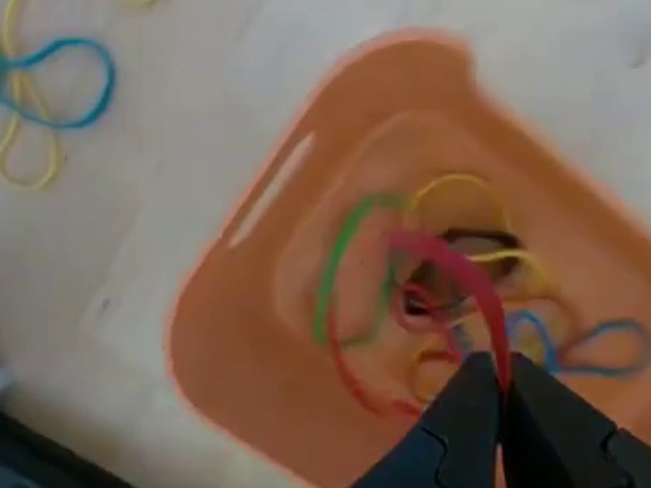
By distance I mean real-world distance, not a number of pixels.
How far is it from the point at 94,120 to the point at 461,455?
24.2cm

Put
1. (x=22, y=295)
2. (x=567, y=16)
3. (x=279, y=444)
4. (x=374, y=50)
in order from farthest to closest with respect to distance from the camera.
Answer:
1. (x=22, y=295)
2. (x=567, y=16)
3. (x=279, y=444)
4. (x=374, y=50)

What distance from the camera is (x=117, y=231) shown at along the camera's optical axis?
0.892ft

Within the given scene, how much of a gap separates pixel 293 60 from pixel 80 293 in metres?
0.143

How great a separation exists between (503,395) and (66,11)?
0.246 metres

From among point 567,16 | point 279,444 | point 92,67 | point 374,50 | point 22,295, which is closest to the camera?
point 374,50

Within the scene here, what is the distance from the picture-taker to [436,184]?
0.243 metres

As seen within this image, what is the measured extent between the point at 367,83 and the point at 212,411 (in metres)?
0.120

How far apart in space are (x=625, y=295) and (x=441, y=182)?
9.9cm

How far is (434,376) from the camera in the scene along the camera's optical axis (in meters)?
0.260

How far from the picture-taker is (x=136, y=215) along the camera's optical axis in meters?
0.269

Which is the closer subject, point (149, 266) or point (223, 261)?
point (223, 261)

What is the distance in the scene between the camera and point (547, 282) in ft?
0.801

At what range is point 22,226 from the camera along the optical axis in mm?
278

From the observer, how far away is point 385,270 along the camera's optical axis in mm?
255

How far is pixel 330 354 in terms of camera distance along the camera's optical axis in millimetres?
262

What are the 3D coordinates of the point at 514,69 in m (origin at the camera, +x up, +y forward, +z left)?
(0.074, 0.235, -0.080)

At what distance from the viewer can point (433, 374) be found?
0.850 ft

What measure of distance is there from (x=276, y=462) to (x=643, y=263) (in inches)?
6.68

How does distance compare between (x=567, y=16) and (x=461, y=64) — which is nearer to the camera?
(x=461, y=64)

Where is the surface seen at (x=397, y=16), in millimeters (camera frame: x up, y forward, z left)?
(93, 238, -31)

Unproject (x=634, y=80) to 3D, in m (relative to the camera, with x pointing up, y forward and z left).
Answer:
(0.070, 0.228, -0.131)
